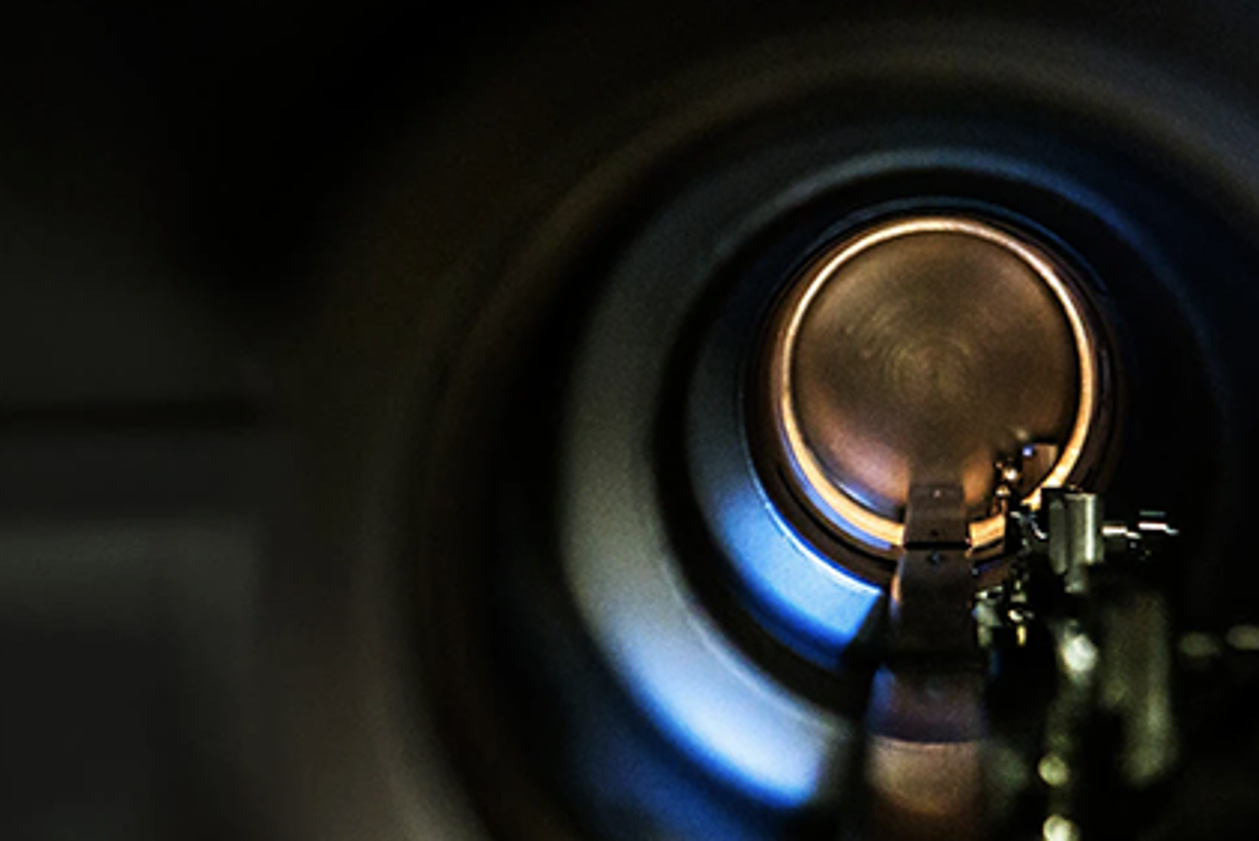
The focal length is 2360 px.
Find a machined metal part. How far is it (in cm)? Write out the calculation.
Pixel: (928, 372)
Endpoints: (782, 441), (1084, 300)
Size in the image = sqrt((1084 - 782)**2 + (441 - 300)**2) = 333 px
True size ~ 4.4 cm
Depth = focal length * true size / size in the image = 2360 * 4.4 / 333 = 31.2 cm
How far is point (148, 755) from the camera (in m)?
0.15
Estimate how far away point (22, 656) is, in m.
0.15
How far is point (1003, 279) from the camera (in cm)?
31.3
